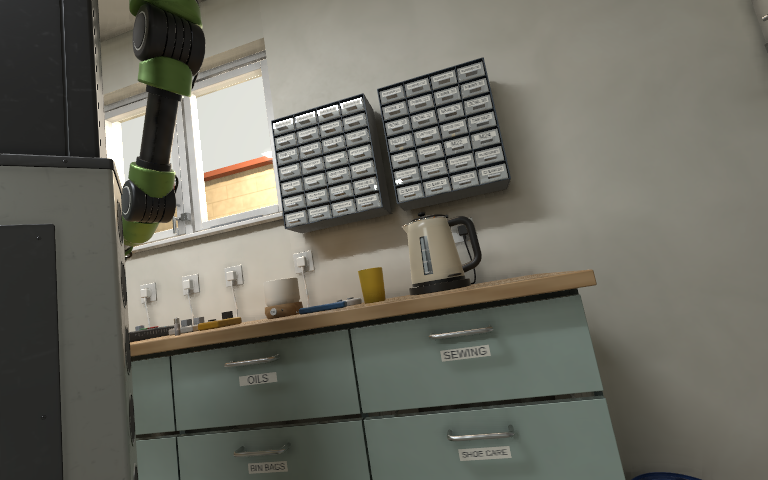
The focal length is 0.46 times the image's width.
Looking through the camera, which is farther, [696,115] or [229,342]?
[696,115]

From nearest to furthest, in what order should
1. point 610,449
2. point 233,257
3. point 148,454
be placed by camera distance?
point 610,449 → point 148,454 → point 233,257

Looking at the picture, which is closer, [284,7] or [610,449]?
[610,449]

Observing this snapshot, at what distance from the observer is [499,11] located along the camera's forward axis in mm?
1399

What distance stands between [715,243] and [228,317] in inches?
62.78

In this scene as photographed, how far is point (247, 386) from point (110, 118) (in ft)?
6.071

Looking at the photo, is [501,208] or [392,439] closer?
[392,439]

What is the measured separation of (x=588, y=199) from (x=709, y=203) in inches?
13.85

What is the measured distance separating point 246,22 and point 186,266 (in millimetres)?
1158

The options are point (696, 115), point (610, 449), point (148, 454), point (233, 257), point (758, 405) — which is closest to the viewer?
point (610, 449)

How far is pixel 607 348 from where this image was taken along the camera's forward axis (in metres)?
1.194

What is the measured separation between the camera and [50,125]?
486mm

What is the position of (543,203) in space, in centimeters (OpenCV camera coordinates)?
(56.7, -13.0, 128.8)

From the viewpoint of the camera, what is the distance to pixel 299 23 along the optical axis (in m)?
1.614

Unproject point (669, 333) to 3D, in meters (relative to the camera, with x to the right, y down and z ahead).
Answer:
(0.911, 0.298, 1.157)

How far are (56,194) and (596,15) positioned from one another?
5.386ft

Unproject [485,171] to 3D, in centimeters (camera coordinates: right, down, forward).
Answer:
(33.8, -22.8, 120.8)

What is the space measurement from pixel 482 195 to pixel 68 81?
1.163 m

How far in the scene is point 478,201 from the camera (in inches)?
52.91

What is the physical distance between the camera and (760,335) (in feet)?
3.608

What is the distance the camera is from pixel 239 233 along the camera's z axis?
1.577m

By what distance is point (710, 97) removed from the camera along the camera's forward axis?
119.7 cm

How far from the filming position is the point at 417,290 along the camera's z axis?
1.013 meters
